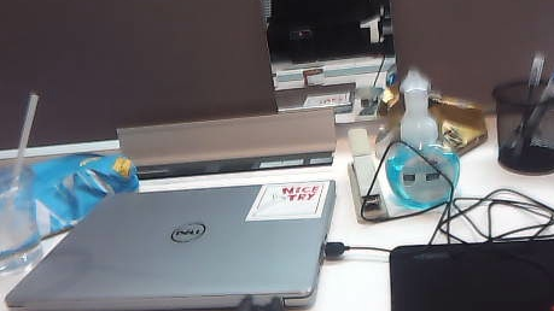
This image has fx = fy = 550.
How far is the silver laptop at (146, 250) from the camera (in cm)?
64.0
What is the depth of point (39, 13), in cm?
90.3
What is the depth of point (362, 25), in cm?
212.6
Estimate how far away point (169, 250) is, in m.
0.61
